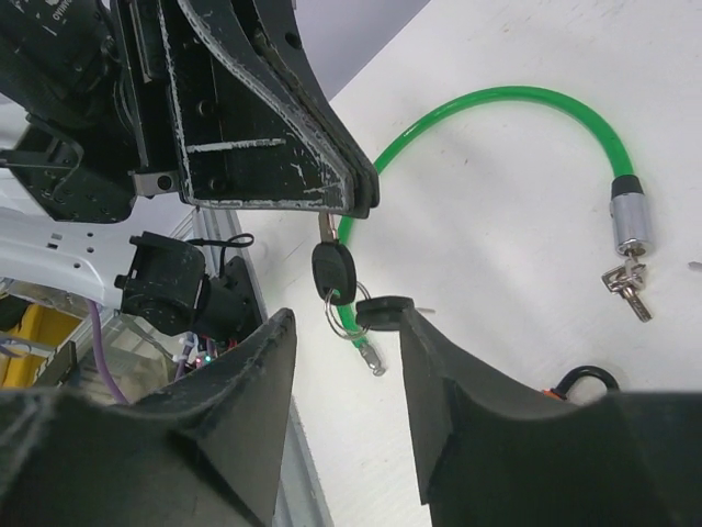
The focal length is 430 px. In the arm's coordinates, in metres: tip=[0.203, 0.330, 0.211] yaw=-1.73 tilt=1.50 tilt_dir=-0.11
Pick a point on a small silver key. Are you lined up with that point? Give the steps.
Small silver key: at (622, 280)
Spot straight below the gripper: (526, 428)
Error right in the image ≈ 0.084 m
Error up in the image ≈ 0.080 m
Image right, in the arm's axes = (cos(yaw), sin(yaw)) = (cos(-1.73), sin(-1.73)) = (-0.159, -0.987)
Image up, in the arm's axes = (-sin(yaw), cos(yaw)) = (0.987, -0.159)
Move = error right × image right + error up × image up = 0.084 × (-0.159, -0.987) + 0.080 × (0.987, -0.159) = (0.066, -0.096) m
New position = tip + move = (0.203, 0.330) + (0.066, -0.096) = (0.269, 0.234) m
Distance to move = √(0.066² + (-0.096)²) = 0.116 m
Lined up (within 0.02 m)? 0.116 ≥ 0.02, so no
